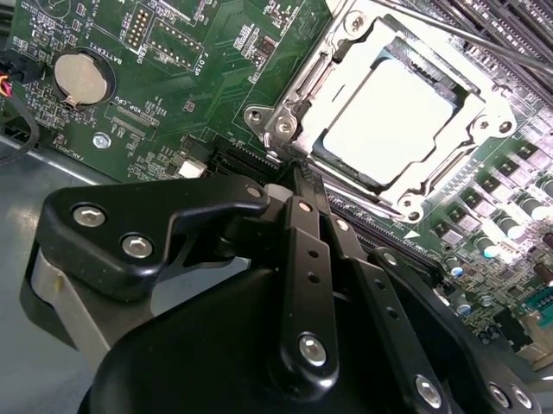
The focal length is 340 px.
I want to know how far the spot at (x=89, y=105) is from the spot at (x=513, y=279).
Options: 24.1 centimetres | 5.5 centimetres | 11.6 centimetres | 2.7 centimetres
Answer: 24.1 centimetres
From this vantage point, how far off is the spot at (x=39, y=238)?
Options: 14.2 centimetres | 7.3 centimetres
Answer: 7.3 centimetres
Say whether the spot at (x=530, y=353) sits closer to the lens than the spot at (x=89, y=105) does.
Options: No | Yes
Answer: No
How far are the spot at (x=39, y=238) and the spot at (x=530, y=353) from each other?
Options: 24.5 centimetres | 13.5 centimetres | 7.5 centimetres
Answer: 24.5 centimetres
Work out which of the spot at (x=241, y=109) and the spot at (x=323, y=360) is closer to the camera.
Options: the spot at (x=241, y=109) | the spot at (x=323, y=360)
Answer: the spot at (x=323, y=360)
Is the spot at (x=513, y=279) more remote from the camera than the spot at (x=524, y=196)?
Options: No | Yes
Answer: Yes
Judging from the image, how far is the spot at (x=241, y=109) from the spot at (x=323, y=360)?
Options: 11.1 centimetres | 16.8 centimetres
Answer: 11.1 centimetres
